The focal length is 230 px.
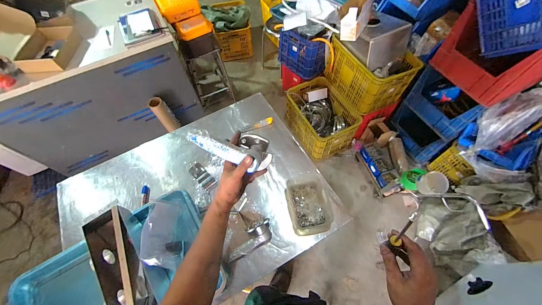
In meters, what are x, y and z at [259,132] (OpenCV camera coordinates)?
(-0.052, -0.093, 1.061)

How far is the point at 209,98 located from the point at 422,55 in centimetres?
158.5

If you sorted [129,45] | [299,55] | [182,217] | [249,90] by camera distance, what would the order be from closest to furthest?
[182,217], [129,45], [299,55], [249,90]

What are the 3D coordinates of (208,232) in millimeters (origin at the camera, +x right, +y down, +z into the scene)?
(-134, 171, 490)

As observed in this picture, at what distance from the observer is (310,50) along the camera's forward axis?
1.598m

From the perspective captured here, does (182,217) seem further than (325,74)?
No

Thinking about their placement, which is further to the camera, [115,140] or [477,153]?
[115,140]

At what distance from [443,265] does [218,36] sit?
2460 millimetres

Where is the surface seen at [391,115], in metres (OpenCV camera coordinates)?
(0.937, -0.292, 1.790)

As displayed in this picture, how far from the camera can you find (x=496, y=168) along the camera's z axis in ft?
4.161

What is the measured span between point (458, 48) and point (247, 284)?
1.508 metres

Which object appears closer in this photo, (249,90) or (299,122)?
(299,122)

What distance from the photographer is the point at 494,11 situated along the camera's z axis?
995mm

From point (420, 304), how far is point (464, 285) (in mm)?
1111

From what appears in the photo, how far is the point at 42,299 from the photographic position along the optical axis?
72.5 centimetres

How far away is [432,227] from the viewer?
4.618 ft

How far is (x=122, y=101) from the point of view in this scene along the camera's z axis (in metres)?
1.478

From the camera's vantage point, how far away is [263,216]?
86.7 centimetres

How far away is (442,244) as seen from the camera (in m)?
1.298

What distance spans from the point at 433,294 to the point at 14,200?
267.5cm

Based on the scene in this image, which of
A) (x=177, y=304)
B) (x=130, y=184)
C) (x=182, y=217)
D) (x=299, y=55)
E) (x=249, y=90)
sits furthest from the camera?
(x=249, y=90)

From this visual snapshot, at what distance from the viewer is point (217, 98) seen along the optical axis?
200.6 cm

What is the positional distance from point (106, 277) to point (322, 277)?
1.154 metres
